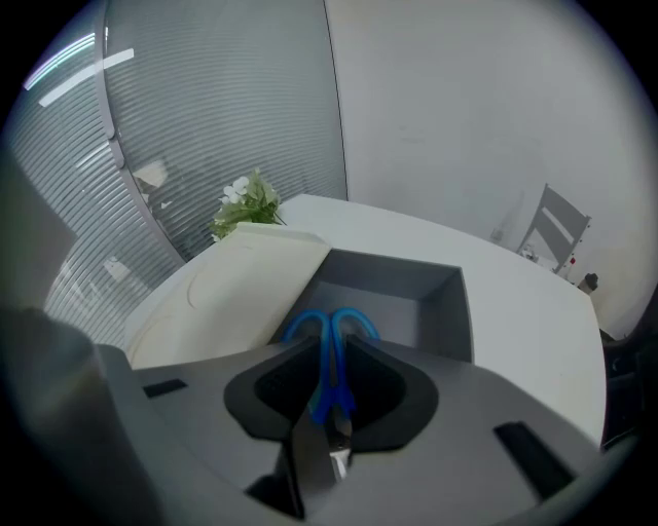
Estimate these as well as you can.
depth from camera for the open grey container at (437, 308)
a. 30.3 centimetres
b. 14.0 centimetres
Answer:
b
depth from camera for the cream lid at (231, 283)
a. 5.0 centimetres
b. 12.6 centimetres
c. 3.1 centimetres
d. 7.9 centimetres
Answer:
b
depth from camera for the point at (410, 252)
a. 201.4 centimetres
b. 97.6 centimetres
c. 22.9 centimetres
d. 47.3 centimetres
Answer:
c
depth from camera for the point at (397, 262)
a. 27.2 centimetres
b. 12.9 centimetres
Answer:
b
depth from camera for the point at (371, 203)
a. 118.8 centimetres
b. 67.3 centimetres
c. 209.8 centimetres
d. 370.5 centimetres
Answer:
a
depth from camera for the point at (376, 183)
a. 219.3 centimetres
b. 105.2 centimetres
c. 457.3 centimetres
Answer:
b
